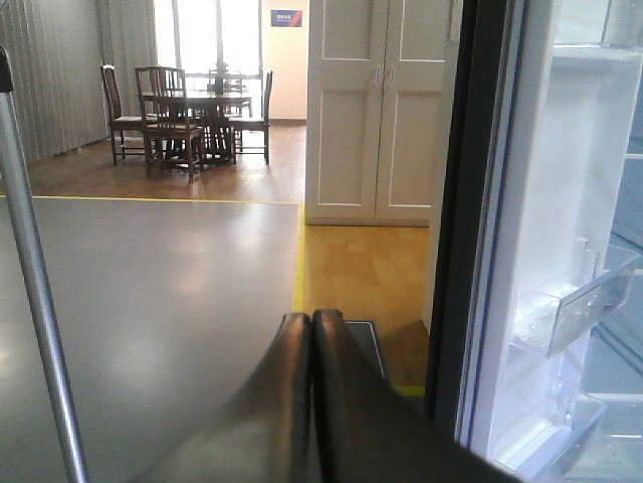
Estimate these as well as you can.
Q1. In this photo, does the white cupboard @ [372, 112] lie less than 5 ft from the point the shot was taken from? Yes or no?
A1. No

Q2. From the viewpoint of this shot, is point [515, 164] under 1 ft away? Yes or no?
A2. No

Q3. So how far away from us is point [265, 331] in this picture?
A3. 6.8 ft

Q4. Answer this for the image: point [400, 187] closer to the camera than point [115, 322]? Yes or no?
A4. No

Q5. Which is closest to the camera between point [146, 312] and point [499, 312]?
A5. Point [499, 312]

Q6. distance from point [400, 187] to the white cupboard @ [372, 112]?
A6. 1.8 ft

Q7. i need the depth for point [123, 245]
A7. 10.0 ft

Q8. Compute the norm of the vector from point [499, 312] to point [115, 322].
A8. 6.1 ft

